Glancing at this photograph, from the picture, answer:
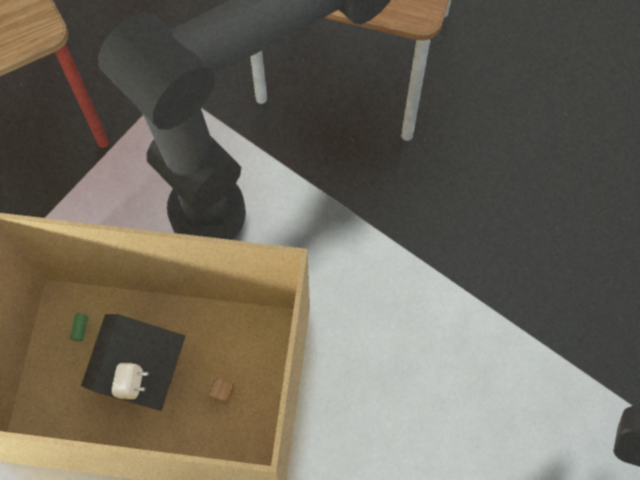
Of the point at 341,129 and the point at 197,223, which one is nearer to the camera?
the point at 197,223

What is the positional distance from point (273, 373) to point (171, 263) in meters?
0.210

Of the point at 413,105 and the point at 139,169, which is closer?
the point at 139,169

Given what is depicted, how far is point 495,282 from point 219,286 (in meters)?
1.087

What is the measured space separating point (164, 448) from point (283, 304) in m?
0.247

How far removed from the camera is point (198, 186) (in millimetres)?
1168

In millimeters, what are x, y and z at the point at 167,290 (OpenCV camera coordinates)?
(-210, 70, 1303)

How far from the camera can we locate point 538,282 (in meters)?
2.199

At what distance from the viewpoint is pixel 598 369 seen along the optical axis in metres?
2.119

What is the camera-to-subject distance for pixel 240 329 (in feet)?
4.257

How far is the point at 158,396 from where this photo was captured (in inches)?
46.06

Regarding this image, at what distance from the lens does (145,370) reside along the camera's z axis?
3.826 feet

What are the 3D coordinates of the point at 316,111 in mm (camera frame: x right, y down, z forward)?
(-9, -323, 2374)

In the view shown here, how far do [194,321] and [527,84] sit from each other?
140.0 centimetres

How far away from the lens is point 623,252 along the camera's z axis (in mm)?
2226

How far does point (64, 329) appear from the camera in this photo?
4.260ft

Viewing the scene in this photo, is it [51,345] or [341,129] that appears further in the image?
[341,129]
